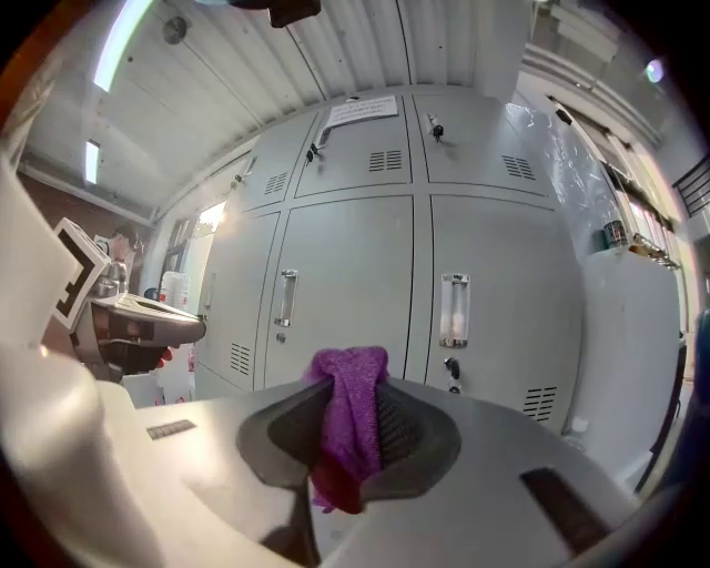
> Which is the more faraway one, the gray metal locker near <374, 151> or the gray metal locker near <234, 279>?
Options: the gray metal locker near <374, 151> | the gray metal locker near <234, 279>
the gray metal locker near <234, 279>
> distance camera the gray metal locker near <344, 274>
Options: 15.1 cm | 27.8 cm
27.8 cm
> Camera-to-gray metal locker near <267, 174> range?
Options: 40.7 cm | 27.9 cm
40.7 cm
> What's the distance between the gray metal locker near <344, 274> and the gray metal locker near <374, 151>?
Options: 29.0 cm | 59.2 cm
29.0 cm
